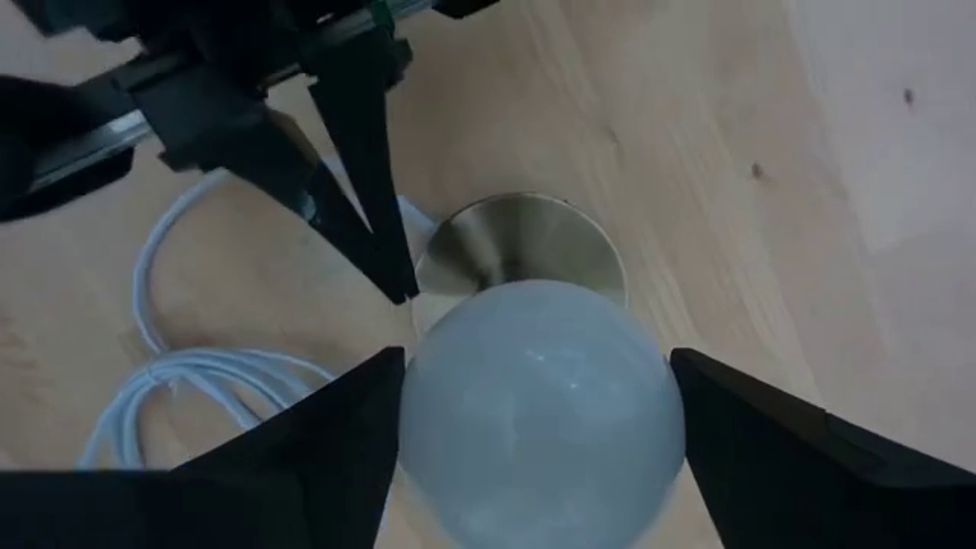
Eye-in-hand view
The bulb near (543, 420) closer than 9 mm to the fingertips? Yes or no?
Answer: No
